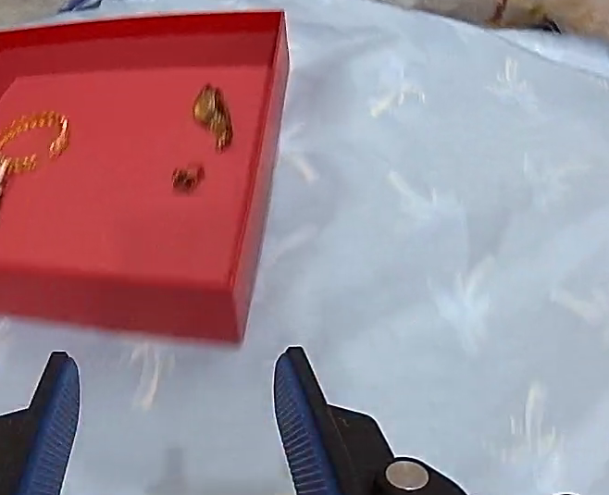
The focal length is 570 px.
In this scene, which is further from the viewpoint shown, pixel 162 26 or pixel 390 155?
pixel 162 26

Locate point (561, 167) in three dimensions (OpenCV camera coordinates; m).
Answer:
(0.166, -0.048, 0.337)

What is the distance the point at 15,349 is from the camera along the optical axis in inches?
10.25

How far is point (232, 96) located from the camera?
1.301 ft

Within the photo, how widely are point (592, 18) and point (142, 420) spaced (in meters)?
0.458

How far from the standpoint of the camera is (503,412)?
0.240 meters

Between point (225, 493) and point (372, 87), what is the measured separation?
279 millimetres

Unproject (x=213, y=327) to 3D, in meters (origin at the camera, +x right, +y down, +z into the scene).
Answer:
(-0.041, 0.036, 0.256)

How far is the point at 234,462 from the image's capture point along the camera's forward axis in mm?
225

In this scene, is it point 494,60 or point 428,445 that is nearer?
point 428,445

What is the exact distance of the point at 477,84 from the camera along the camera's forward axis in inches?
15.02

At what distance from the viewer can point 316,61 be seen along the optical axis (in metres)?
0.408

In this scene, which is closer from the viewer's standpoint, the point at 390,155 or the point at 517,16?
the point at 390,155

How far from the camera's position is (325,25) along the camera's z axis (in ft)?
1.364

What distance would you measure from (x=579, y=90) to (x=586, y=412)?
0.240 metres

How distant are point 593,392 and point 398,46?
27.4 centimetres

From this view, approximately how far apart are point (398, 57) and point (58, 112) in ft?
0.845

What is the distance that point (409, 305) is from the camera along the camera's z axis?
284 mm

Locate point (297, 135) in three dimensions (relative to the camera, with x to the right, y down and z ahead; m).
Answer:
(-0.004, -0.074, 0.376)

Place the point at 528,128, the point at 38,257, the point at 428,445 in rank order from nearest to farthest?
the point at 428,445 < the point at 38,257 < the point at 528,128

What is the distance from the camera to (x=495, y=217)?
0.320 metres

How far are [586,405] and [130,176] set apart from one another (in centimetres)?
29.2

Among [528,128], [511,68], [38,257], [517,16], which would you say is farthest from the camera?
[517,16]
